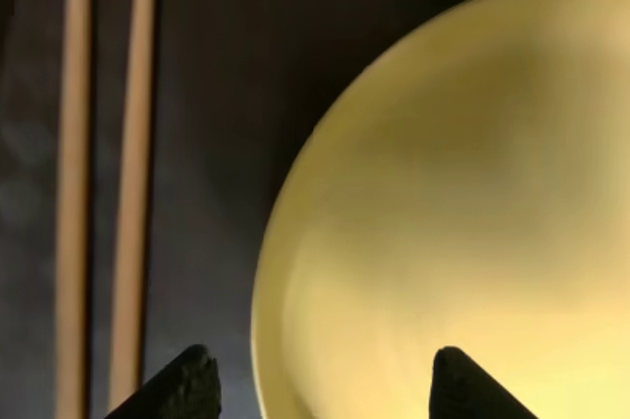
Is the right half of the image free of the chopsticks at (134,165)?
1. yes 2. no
1. yes
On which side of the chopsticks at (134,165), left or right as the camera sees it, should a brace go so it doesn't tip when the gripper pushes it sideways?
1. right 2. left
2. left
